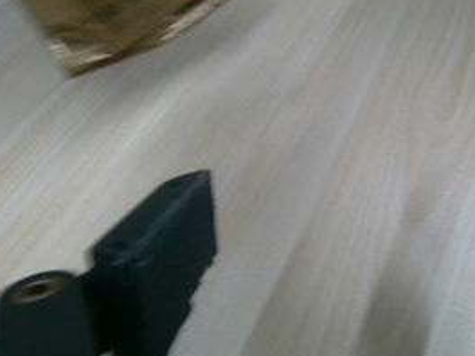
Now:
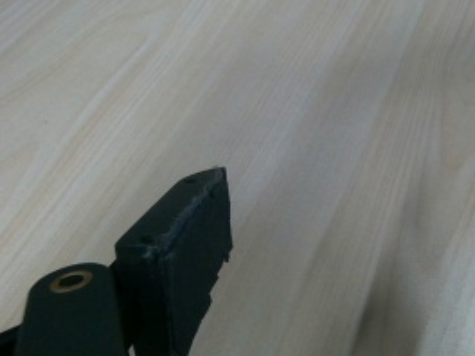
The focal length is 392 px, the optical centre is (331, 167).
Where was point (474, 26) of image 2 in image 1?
[445, 56]
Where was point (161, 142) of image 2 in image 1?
[91, 181]
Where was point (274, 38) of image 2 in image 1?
[228, 63]
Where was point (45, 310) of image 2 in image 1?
on the gripper
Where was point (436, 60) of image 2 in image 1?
[403, 93]
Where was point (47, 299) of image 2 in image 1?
on the gripper
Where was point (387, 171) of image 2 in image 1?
[342, 220]
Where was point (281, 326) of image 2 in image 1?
out of view
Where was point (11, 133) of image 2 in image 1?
out of view
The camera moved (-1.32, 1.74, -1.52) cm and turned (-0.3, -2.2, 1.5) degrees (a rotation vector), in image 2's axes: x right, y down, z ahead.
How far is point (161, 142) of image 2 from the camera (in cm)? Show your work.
Same point in image 1: (91, 181)
Lens distortion: small
Corrected for the turn = (91, 181) rotated by (0.3, 2.2, -1.5) degrees = (112, 185)
Disparity in x = 112 - 161 = -49 px
Pixels from centre = 112 - 331 = -219 px
Depth = (focal length * move right - pixels from centre * move ahead) / disparity = (392 * (-1.32) - (-219) * (-1.52)) / (-49) = (-517.44 - 332.88) / (-49) = -850.32 / (-49) = 17.4 cm
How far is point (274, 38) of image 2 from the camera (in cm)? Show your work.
Same point in image 1: (228, 63)
Lens distortion: small
Corrected for the turn = (228, 63) rotated by (0.3, 2.2, -1.5) degrees = (241, 64)
Disparity in x = 241 - 274 = -33 px
Pixels from centre = 241 - 331 = -90 px
Depth = (focal length * move right - pixels from centre * move ahead) / disparity = (392 * (-1.32) - (-90) * (-1.52)) / (-33) = (-517.44 - 136.8) / (-33) = -654.24 / (-33) = 19.8 cm
